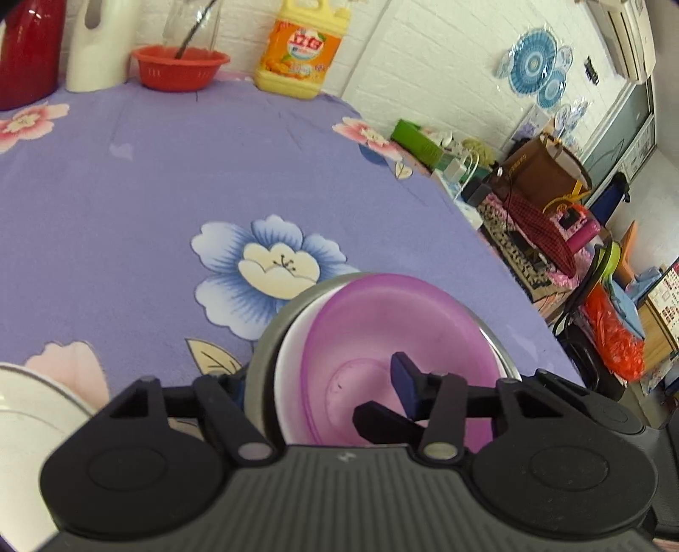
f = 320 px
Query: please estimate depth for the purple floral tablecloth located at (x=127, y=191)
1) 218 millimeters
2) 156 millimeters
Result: 1) 218 millimeters
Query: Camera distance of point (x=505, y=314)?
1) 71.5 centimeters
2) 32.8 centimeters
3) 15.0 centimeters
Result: 2) 32.8 centimeters
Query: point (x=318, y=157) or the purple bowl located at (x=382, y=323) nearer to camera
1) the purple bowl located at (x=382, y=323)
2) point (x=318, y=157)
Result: 1) the purple bowl located at (x=382, y=323)
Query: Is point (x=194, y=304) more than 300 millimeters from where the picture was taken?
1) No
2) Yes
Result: 1) No
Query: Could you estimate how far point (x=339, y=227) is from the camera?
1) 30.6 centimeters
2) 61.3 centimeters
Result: 1) 30.6 centimeters
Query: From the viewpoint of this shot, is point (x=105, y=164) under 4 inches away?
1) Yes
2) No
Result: 2) No
